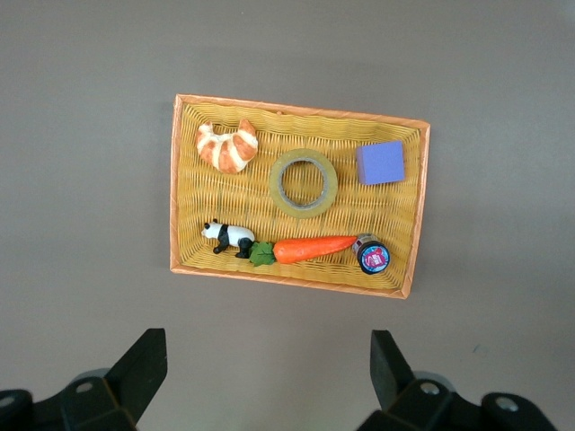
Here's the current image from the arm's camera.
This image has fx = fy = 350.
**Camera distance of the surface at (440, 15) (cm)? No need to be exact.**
Looks like 57 centimetres.

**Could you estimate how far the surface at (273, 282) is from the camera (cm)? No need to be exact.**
Close to 57 centimetres.

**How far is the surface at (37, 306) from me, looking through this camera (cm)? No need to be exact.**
Around 64 centimetres.

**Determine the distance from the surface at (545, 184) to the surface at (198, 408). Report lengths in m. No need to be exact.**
Straight line: 0.75 metres.

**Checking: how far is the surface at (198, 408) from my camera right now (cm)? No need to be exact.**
Maybe 66 centimetres.

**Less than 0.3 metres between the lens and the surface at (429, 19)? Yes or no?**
No.

